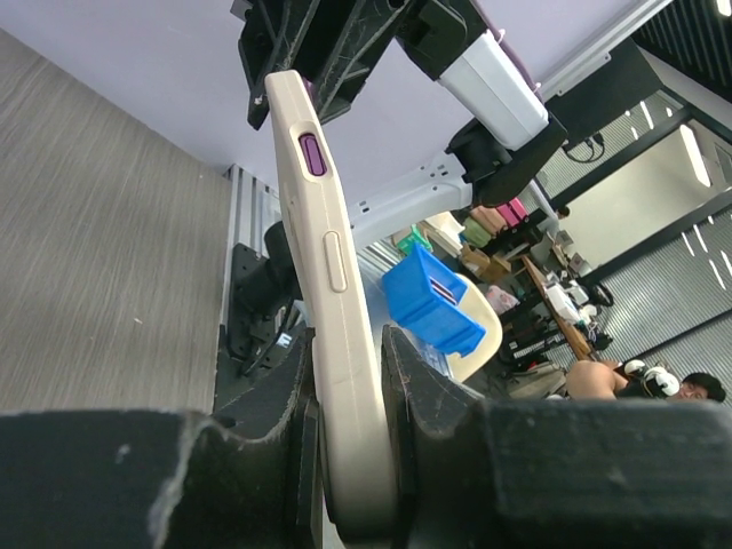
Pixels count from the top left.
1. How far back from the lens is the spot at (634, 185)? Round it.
roughly 467 cm
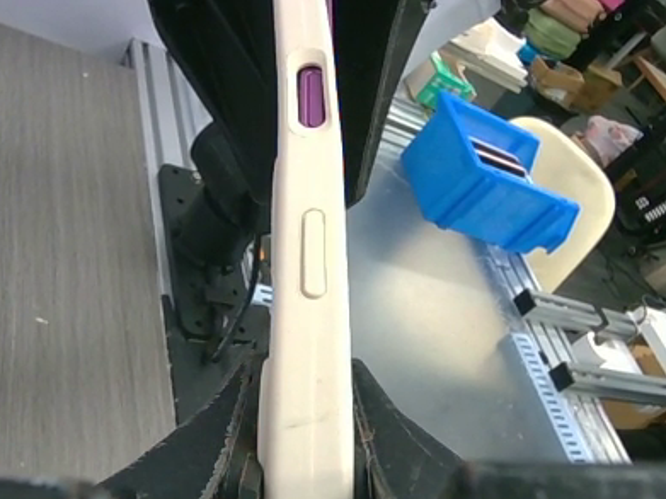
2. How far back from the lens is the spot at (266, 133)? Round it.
roughly 22 cm
